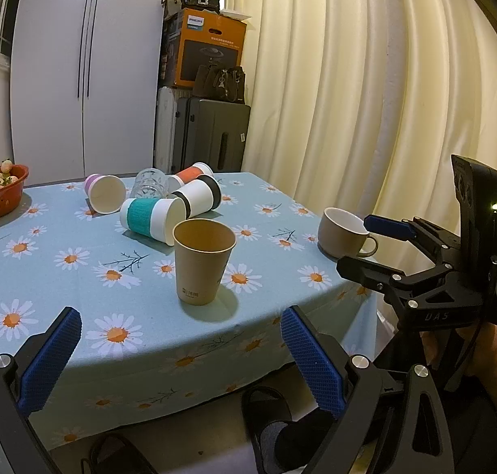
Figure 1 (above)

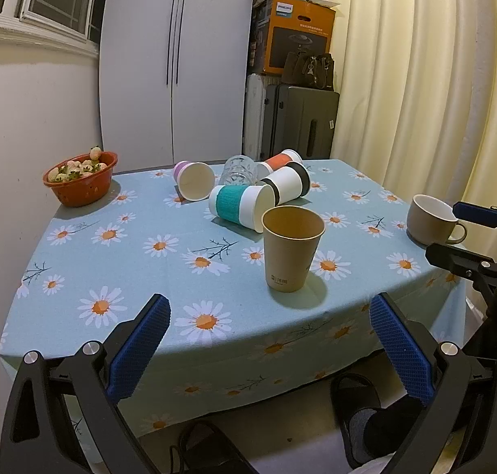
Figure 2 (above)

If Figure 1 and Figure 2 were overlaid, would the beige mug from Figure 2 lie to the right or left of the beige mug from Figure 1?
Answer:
right
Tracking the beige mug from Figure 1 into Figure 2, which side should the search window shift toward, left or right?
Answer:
right
